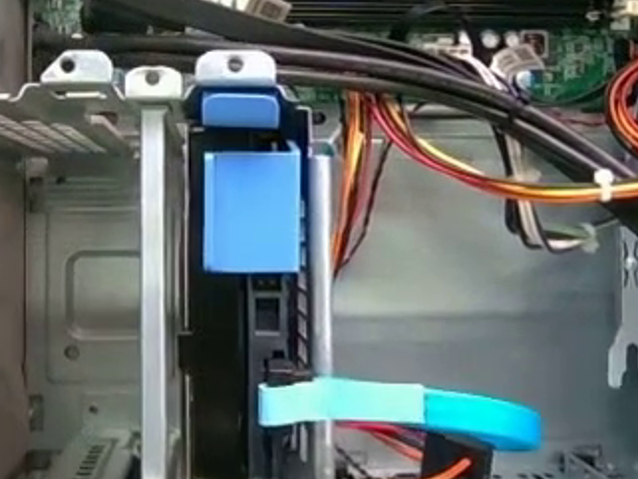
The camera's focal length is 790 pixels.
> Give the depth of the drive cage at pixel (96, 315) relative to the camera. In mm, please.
314 millimeters.
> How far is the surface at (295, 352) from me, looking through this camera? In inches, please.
7.1 inches.
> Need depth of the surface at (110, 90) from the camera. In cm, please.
17.3 centimeters.
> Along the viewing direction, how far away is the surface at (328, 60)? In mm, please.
243 millimeters.
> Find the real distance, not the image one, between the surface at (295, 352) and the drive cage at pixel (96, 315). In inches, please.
6.2 inches.
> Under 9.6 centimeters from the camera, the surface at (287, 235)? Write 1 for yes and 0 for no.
0
